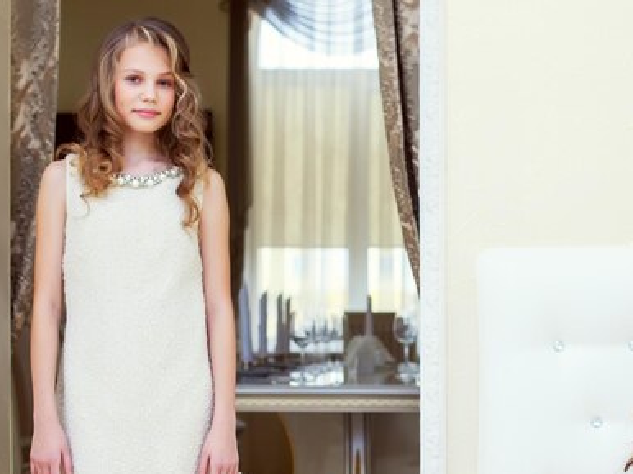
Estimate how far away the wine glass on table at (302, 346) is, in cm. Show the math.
Endpoints: (294, 313), (294, 379)
Real size: about 29.3 cm
Size in the image = 379 - 313 = 66 px
Focal length: about 1340 px
Distance from the camera = focal length * real size / size in the image = 1340 * 29.3 / 66 = 594.9 cm
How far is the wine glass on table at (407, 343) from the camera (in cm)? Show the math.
Endpoints: (405, 314), (408, 384)
Real size: about 29.5 cm
Size in the image = sqrt((408 - 405)^2 + (384 - 314)^2) = 70 px
Distance from the camera = focal length * real size / size in the image = 1340 * 29.5 / 70 = 564.7 cm
